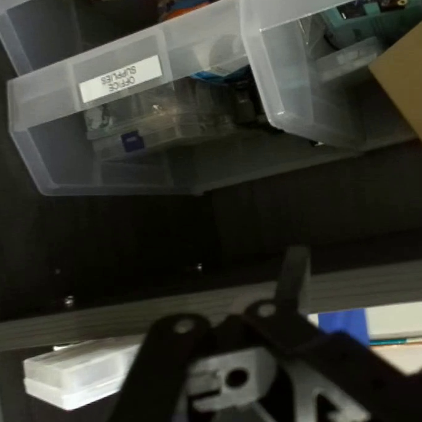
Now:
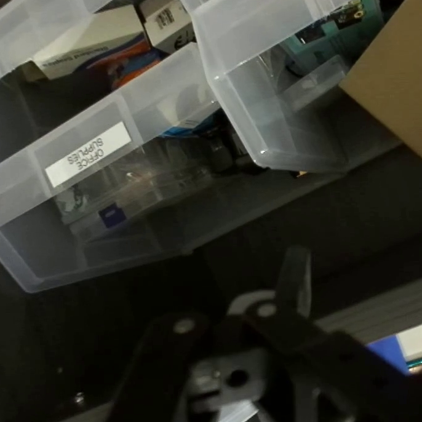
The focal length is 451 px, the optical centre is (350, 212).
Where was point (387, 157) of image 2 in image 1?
[403, 147]
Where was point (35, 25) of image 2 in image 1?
out of view
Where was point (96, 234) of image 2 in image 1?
[115, 155]
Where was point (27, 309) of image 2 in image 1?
[38, 209]
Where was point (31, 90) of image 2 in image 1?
[83, 5]
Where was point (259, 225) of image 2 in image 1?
[270, 183]
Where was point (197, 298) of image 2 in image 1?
[197, 237]
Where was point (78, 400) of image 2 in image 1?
[68, 302]
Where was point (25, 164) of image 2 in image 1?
[62, 75]
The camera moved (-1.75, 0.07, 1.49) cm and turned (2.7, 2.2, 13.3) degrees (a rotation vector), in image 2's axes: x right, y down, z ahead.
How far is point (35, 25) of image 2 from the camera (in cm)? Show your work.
Match in image 1: out of view, so can't triangulate
Estimated depth ≈ 39.1 cm
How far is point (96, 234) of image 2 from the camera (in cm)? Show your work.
Match in image 1: (115, 155)
Lens distortion: small
With the camera's turn undone = (115, 155) rotated by (-2.7, -2.2, -13.3) degrees = (89, 234)
Disparity in x = 89 - 96 = -7 px, too small to triangulate
Estimated depth ≈ 47.8 cm
